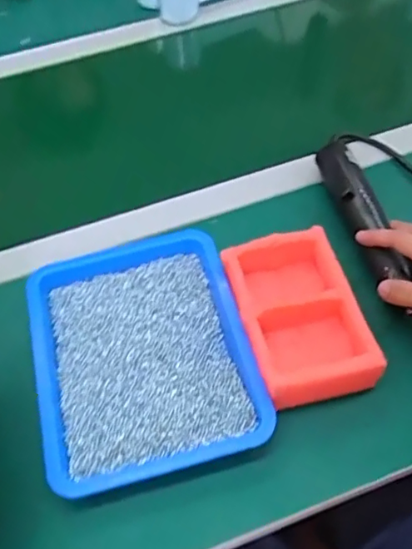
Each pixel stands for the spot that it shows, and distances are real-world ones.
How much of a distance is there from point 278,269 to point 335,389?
129 mm

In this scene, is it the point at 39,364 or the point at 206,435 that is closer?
the point at 206,435

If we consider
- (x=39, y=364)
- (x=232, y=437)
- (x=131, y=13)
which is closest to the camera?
(x=232, y=437)

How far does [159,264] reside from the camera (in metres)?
0.536

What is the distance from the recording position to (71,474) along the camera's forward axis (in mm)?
412

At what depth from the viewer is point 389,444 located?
450 millimetres

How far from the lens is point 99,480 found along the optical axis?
40.8cm

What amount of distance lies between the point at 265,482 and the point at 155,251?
0.234 meters

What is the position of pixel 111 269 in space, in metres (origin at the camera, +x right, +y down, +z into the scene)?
(-0.090, -0.004, 0.542)

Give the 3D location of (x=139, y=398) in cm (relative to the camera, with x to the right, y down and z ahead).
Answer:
(-5.4, 10.1, 45.3)

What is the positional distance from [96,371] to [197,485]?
0.413 ft

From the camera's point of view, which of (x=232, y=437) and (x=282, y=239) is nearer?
(x=232, y=437)

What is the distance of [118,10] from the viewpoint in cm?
93.3

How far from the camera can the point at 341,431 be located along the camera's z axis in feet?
1.463

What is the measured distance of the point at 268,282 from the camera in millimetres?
517

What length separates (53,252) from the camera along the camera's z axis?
0.603 m

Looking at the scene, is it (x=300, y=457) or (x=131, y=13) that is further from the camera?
(x=131, y=13)

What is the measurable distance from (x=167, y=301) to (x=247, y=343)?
0.094 m

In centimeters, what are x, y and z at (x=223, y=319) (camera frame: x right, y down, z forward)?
(1.5, 4.0, 49.3)

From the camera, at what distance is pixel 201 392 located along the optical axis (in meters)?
0.453

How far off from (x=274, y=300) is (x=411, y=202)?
0.200 meters

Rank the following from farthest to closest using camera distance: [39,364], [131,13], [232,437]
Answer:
1. [131,13]
2. [39,364]
3. [232,437]
